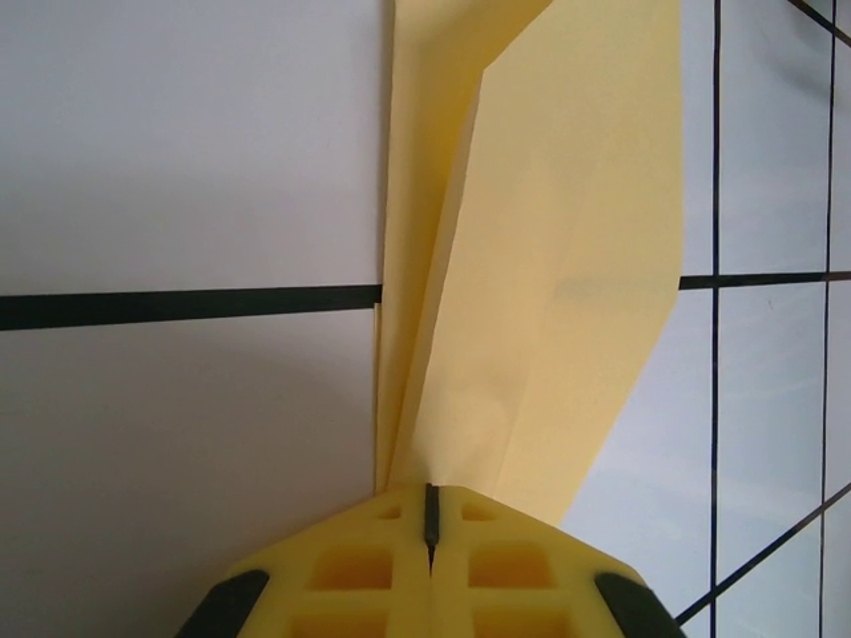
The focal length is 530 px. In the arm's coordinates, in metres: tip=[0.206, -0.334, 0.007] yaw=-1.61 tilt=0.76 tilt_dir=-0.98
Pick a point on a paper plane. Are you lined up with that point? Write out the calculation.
Paper plane: at (532, 266)
Going straight down, the gripper lands at: (420, 507)
Gap right in the image ≈ 0.021 m
Gap up in the image ≈ 0.044 m
Image right, in the arm's axes = (cos(yaw), sin(yaw)) = (cos(-1.61), sin(-1.61)) = (-0.039, -0.999)
Image up, in the arm's axes = (-sin(yaw), cos(yaw)) = (0.999, -0.039)
Move = gap right × image right + gap up × image up = 0.021 × (-0.039, -0.999) + 0.044 × (0.999, -0.039) = (0.043, -0.023) m
Goal = tip + move = (0.206, -0.334) + (0.043, -0.023) = (0.249, -0.357) m
Length of the move = √(0.043² + (-0.023)²) = 0.049 m
Lined up (within 0.02 m)? 0.049 ≥ 0.02, so no
